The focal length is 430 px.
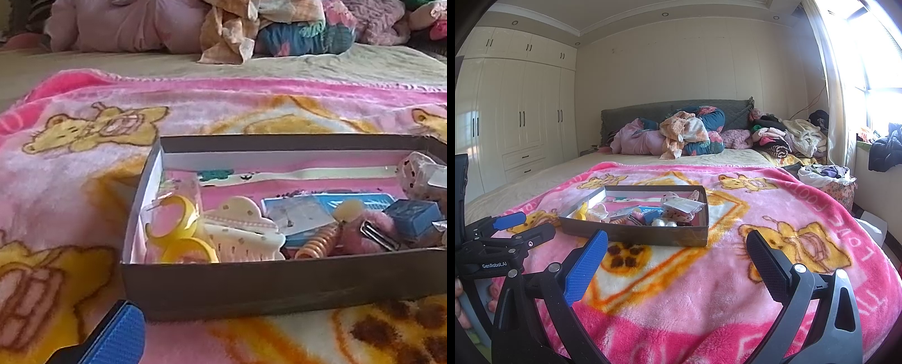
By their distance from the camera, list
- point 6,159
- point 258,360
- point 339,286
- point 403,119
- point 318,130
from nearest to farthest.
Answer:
point 258,360 → point 339,286 → point 6,159 → point 318,130 → point 403,119

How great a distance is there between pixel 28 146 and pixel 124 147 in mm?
145

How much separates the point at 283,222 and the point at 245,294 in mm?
88

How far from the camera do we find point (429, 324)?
0.225m

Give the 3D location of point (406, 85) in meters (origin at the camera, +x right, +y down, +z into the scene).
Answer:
(0.378, -0.206, 0.828)

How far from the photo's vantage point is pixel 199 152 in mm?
438

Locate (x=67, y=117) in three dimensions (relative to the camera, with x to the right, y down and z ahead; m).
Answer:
(-0.249, -0.100, 0.640)

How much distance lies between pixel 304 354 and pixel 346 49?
130.2 cm

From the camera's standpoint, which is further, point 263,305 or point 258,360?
point 263,305

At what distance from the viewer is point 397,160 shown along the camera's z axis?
0.444 m

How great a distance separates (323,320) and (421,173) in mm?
156

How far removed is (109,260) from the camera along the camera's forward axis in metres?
0.299

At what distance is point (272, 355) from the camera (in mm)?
217

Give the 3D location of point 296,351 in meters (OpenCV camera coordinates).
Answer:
(0.037, 0.092, 0.218)

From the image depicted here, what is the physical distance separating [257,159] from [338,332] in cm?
24.2

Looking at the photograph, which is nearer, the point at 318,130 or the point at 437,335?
the point at 437,335

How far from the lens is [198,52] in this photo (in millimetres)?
1296

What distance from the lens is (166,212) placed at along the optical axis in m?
0.283

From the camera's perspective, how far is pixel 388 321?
9.10 inches

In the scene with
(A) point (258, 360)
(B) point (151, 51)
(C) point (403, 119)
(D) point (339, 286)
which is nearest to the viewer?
(A) point (258, 360)

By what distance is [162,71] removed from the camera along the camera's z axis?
1069mm

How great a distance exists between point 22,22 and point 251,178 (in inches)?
85.62

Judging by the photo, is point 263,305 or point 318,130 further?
point 318,130
